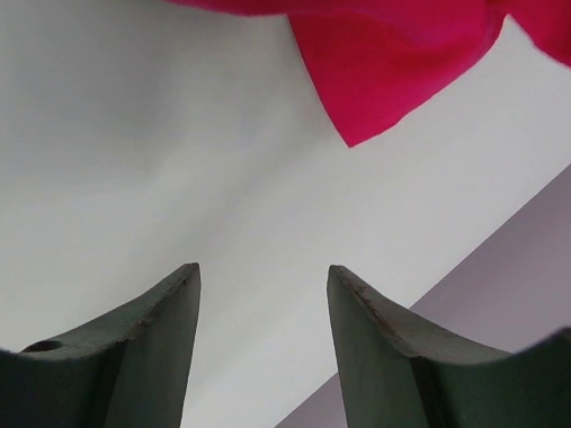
(1) Work out how far point (190, 376) is from the camera's viewpoint.
Solution: About 11.7in
(2) Any idea how far point (457, 14) is from point (264, 365)?
Solution: About 10.9in
(3) So how far away from us is point (411, 220) in this picture?
Solution: About 11.9in
(4) Which of point (259, 358) and point (540, 235) is at the greater distance from the camera?
Solution: Point (540, 235)
(5) Give the depth of point (457, 14) relative to the camera.
Solution: About 5.6in
